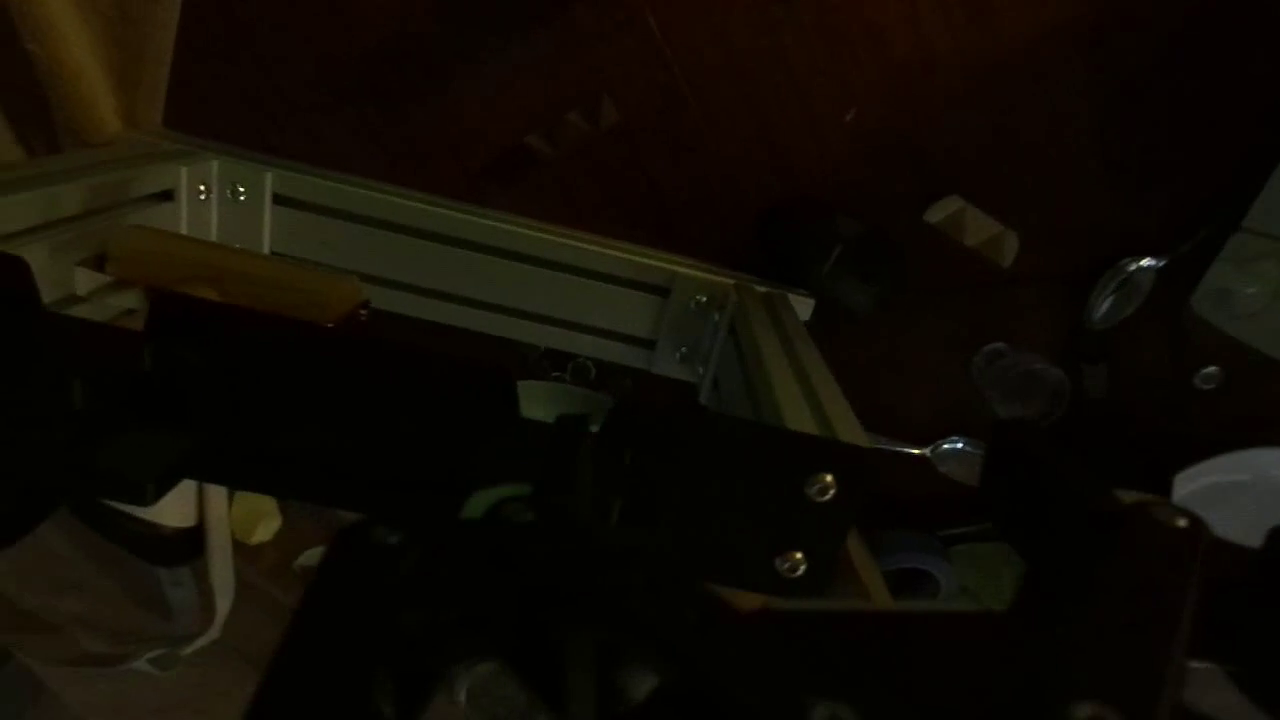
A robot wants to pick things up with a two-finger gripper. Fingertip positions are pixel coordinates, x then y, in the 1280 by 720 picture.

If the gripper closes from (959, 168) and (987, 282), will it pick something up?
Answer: No

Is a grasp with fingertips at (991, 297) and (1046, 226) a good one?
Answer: No

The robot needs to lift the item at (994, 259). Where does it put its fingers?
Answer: [[951, 255], [993, 201]]

